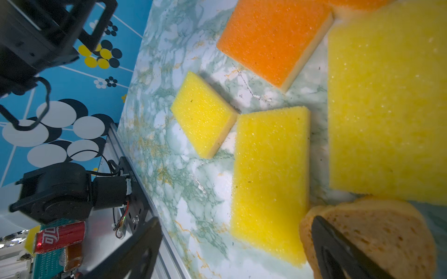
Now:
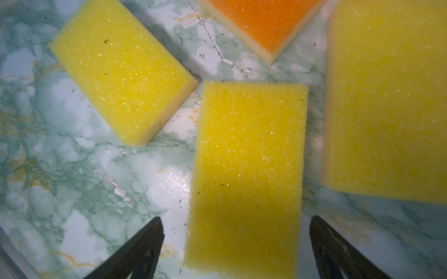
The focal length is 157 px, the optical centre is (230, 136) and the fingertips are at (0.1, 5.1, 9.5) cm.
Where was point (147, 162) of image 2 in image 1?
[213, 168]
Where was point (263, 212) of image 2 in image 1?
[275, 202]
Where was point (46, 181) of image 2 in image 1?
[170, 180]
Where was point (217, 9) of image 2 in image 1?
[244, 66]
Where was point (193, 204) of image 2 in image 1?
[234, 194]
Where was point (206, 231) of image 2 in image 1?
[241, 213]
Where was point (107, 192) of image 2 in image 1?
[195, 187]
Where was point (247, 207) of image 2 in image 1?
[264, 198]
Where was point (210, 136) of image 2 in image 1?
[241, 150]
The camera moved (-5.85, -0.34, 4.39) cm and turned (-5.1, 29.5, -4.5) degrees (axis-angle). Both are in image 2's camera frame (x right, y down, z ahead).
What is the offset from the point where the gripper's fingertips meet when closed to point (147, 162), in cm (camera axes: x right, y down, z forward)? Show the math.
In image 1: (213, 168)
Lens distortion: small
With the camera's turn undone = (213, 168) rotated by (5.1, -29.5, 4.5) degrees = (116, 153)
Parallax in x = 116 - 147 = -31 px
Pixels from centre = 116 - 230 = -114 px
Depth = (focal length * move right - pixels from centre * move ahead) / parallax = (157 * (-5.85) - (-114) * 4.39) / (-31) = (-918.45 - (-500.46)) / (-31) = -417.99 / (-31) = 13.5 cm
Right of the camera = (x - centre x) * depth / focal length = (147 - 230) * 13.5 / 157 = -7.1 cm
Down from the camera = (y - centre y) * depth / focal length = (162 - 136) * 13.5 / 157 = 2.2 cm
From the fingertips = (right, down, depth) - fingertips = (-7.1, 2.2, 13.5) - (0.1, 5.1, 9.5) = (-7.2, -2.9, 4.0) cm
Between the fingers? no
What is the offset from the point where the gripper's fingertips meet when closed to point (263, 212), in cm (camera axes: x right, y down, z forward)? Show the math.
In image 1: (275, 202)
Lens distortion: small
With the camera's turn undone = (275, 202) rotated by (5.1, -29.5, 4.5) degrees = (188, 186)
Parallax in x = 188 - 263 = -75 px
Pixels from centre = 188 - 230 = -42 px
Depth = (focal length * move right - pixels from centre * move ahead) / parallax = (157 * (-5.85) - (-42) * 4.39) / (-75) = (-918.45 - (-184.38)) / (-75) = -734.07 / (-75) = 9.8 cm
Right of the camera ~ 2.1 cm
Down from the camera ~ 4.4 cm
From the fingertips = (right, down, depth) - fingertips = (2.1, 4.4, 9.8) - (0.1, 5.1, 9.5) = (2.0, -0.7, 0.3) cm
Between the fingers? maybe
